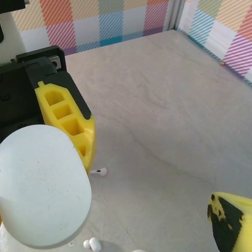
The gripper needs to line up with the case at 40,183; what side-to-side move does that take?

28 mm to the left

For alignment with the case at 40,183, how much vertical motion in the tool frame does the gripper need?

11 mm up

